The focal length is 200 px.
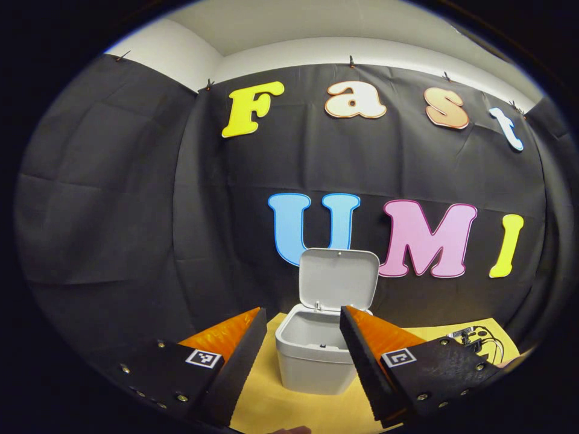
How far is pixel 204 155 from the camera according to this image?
2.576 ft

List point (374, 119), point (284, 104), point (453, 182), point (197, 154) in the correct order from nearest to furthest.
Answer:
point (453, 182) < point (374, 119) < point (284, 104) < point (197, 154)

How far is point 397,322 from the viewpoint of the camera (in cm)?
60.9

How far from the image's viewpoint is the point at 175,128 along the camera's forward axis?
0.727 meters

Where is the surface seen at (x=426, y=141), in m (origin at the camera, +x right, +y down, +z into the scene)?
(0.484, -0.316, 0.517)

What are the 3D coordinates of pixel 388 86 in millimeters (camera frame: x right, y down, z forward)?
(395, -625, 549)

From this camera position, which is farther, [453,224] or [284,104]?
[284,104]

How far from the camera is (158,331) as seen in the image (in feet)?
1.863

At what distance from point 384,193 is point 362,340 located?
60.1 cm

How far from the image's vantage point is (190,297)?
2.438 feet

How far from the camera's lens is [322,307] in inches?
17.87

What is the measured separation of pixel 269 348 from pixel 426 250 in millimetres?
698

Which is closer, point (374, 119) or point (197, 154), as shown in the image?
point (374, 119)

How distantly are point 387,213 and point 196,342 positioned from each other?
0.641 m

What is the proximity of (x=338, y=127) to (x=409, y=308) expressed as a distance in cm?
85.4

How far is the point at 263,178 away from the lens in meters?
0.723

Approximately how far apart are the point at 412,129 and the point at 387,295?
0.717 metres

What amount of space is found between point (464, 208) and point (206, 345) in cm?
77.0

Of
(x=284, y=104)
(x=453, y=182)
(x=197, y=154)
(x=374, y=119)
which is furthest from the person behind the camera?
(x=197, y=154)

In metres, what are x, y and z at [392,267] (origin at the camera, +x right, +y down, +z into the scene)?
(0.361, 0.204, 0.590)

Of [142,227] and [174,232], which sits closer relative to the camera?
[142,227]

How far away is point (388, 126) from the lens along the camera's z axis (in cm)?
56.5

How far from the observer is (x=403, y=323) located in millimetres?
599
